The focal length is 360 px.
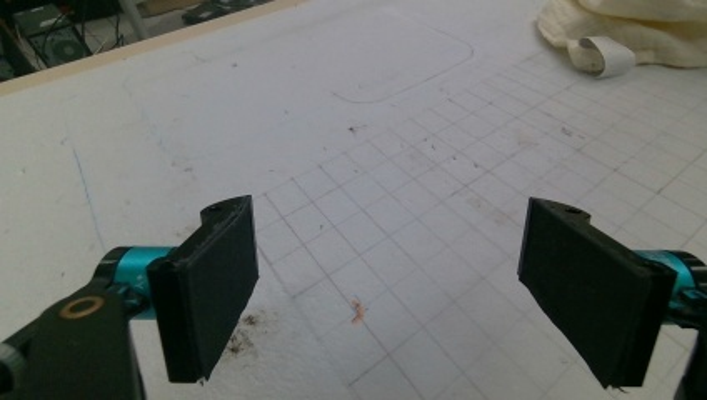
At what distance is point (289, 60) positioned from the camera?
0.336m

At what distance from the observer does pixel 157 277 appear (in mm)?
67

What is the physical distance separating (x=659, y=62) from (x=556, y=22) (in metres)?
0.088

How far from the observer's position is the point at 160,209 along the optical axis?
0.217 m

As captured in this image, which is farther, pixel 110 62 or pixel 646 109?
pixel 110 62

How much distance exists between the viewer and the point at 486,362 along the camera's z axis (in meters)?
0.149

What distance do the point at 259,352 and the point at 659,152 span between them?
26.1cm

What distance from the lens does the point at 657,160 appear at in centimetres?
22.1

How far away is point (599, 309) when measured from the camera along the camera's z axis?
0.240 ft

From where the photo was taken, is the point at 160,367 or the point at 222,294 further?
the point at 160,367

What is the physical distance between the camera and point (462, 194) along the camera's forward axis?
212mm

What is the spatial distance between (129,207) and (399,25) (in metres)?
0.303

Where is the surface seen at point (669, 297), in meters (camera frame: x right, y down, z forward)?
(0.056, 0.017, 0.064)

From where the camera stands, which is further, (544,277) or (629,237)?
(629,237)

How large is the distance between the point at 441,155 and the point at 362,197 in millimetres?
62

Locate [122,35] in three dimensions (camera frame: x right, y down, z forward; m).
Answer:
(-1.088, -0.773, 1.689)

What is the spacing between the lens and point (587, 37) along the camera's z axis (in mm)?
292

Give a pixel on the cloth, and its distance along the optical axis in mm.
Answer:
(634, 29), 284 mm
